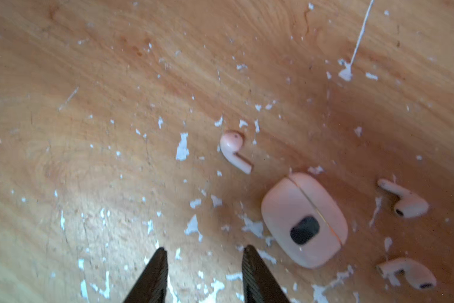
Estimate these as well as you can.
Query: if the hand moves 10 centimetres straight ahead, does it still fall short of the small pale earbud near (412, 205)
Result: No
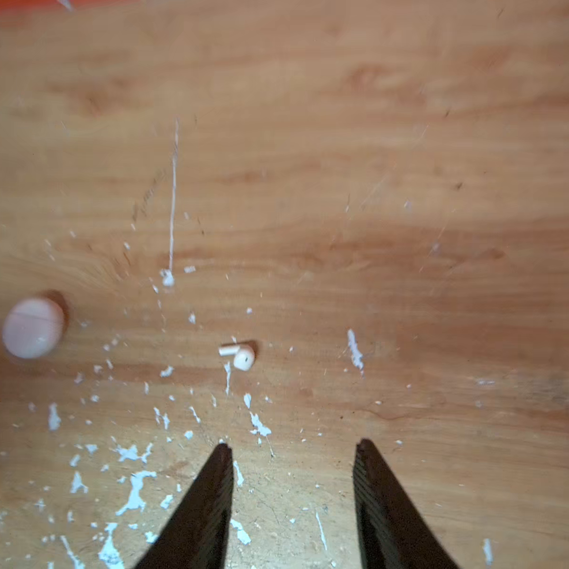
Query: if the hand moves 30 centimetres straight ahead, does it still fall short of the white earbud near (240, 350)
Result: No
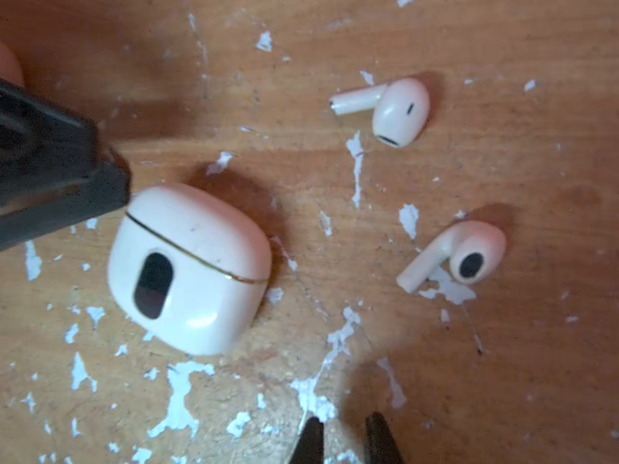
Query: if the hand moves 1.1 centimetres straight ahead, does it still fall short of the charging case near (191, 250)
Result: Yes
